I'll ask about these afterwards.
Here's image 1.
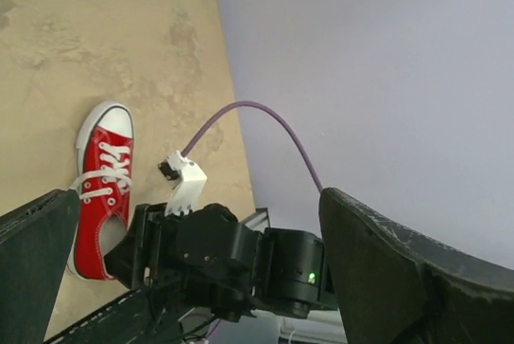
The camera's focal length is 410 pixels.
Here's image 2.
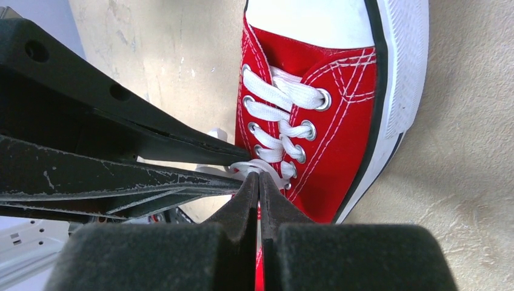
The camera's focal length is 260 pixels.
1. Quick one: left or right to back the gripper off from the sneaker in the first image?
right
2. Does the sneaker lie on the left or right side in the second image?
right
